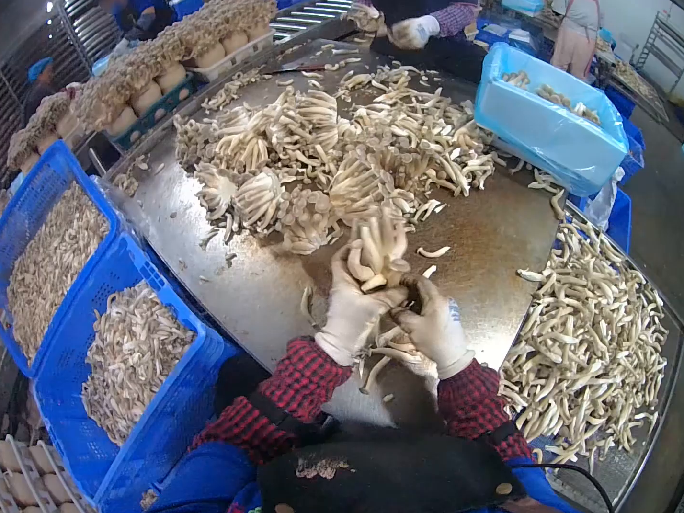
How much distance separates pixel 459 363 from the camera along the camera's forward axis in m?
0.315

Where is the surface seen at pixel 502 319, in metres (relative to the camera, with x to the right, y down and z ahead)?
(0.339, 0.132, 0.547)

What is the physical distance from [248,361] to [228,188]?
0.414 m

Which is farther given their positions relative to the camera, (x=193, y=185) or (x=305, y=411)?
(x=193, y=185)

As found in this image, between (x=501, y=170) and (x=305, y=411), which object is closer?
(x=305, y=411)

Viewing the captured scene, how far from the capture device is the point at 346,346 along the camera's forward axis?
0.351 m

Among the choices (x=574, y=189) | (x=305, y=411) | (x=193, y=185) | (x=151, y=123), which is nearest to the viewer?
(x=305, y=411)

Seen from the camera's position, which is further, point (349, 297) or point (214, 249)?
point (214, 249)

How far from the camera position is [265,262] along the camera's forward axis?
655mm

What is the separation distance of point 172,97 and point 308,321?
43.97 inches

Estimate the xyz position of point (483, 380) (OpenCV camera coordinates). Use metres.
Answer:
(0.174, 0.153, 0.311)

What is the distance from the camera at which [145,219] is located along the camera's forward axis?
0.762 meters

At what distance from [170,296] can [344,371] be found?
37.5 centimetres

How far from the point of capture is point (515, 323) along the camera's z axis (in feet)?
1.780

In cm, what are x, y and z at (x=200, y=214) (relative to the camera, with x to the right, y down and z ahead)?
(-38.9, -11.7, 74.3)

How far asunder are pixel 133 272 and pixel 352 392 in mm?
646

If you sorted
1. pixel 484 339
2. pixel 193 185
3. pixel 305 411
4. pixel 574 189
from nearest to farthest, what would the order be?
pixel 305 411
pixel 484 339
pixel 574 189
pixel 193 185

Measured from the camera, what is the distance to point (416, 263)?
61.5cm

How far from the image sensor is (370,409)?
49.1cm

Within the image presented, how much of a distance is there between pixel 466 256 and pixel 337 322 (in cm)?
38.6

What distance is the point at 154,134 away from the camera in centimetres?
93.4

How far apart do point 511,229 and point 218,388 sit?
0.816 metres

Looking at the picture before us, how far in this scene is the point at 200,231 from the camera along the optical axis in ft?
2.337
